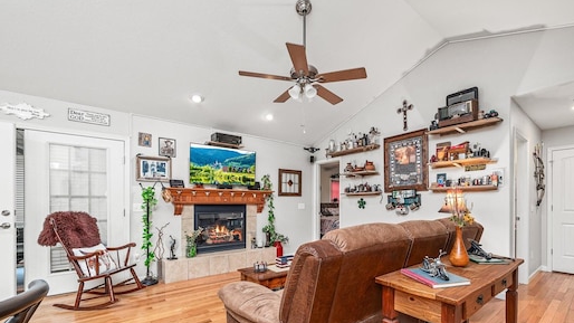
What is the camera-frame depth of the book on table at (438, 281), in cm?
157.8
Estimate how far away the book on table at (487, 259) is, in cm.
209.2
